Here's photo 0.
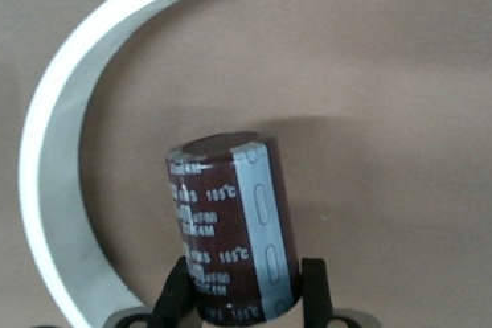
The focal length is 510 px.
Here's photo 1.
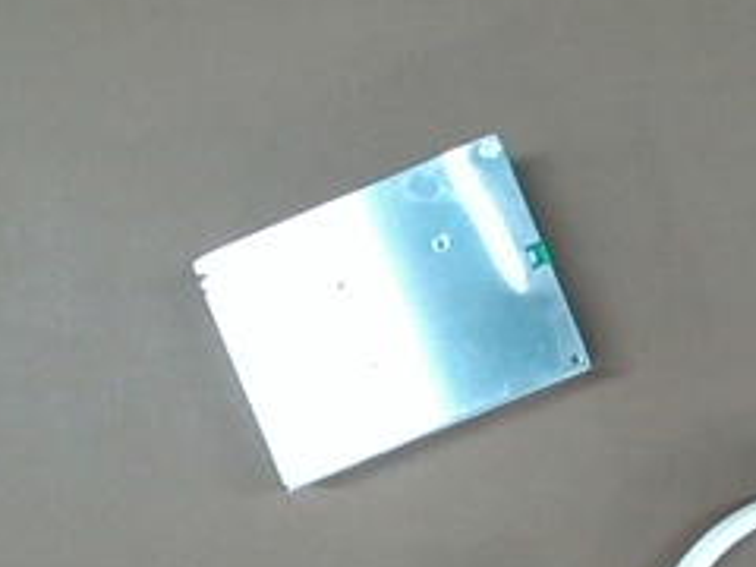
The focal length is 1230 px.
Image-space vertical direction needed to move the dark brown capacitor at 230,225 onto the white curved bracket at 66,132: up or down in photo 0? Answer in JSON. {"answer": "up"}
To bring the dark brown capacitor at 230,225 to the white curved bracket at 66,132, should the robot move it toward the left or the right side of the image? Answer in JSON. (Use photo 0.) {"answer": "left"}
